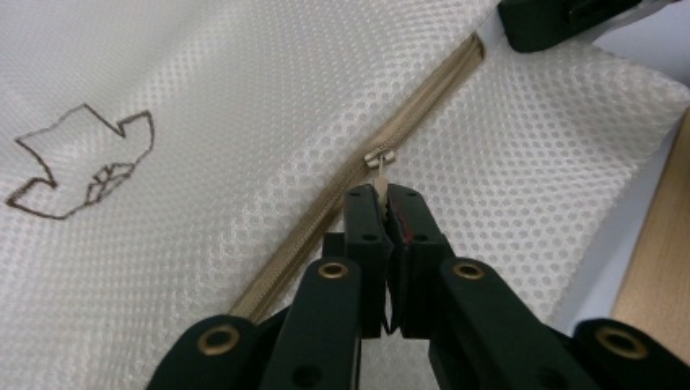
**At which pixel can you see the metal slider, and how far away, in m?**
(x=381, y=155), 0.119 metres

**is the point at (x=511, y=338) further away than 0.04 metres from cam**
yes

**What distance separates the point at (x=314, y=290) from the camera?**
0.064 metres

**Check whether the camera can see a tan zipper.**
yes

